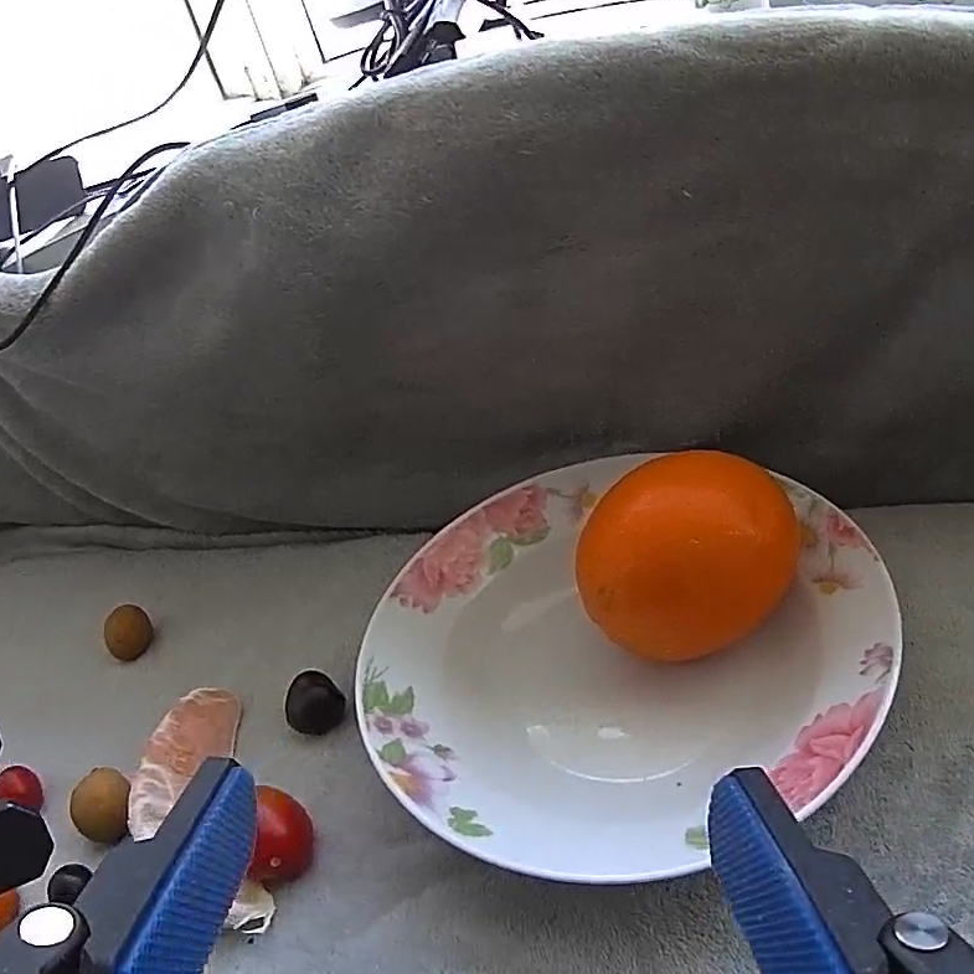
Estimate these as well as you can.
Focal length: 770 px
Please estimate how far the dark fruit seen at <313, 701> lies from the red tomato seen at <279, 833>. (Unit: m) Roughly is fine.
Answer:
Around 0.06 m.
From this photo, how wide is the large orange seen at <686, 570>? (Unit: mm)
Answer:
About 73 mm, judging by the image.
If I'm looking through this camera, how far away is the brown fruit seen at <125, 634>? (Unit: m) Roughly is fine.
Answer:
Looks like 0.35 m.
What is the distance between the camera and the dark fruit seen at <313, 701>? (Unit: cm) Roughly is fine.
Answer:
That's 28 cm.
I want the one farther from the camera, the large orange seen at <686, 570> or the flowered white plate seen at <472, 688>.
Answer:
That's the flowered white plate.
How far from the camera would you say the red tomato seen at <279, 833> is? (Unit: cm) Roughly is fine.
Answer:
Looks like 23 cm.
